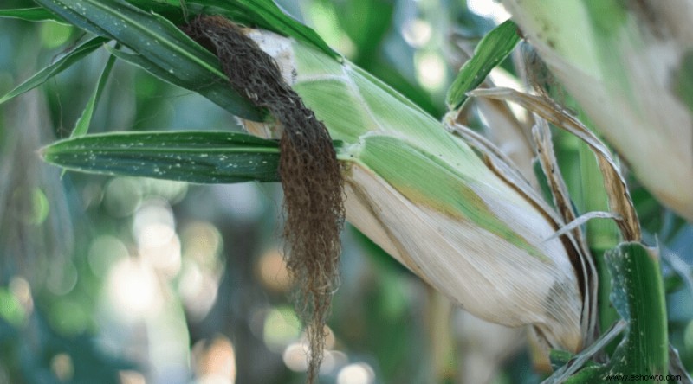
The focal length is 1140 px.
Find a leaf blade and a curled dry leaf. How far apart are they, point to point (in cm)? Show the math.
Leaf blade: at (171, 156), depth ≈ 49.8 cm
Curled dry leaf: at (592, 142), depth ≈ 53.5 cm
Difference across the image ≈ 19.3 cm
Depth difference = 53.5 − 49.8 = 3.7 cm
Total distance = √(difference across the image² + depth difference²) = √(19.3² + 3.7²) = 19.7 cm
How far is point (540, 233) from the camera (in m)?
0.55
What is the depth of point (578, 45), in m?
0.46
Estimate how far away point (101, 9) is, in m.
0.49
